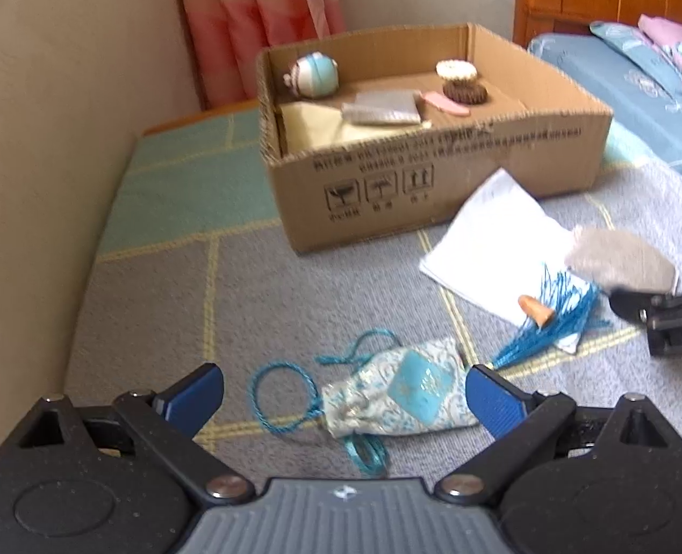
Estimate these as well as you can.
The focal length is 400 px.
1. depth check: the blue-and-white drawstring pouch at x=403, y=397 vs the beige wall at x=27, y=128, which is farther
the beige wall
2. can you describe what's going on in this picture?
a black gripper with blue pads is over a grey and teal bedspread with yellow lines, with a patterned drawstring pouch in front of it. behind that is an open cardboard box with a few small things inside, and a white sheet, a blue tassel and a greyish rounded item lie off to the right. there's a pink curtain and another bed in the background.
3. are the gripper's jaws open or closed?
they're open, with a wide gap between the blue pads.
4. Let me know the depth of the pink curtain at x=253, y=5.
approx. 0.646 m
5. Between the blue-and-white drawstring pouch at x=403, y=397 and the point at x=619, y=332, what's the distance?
approx. 0.147 m
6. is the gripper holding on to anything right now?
no, it doesn't look like it
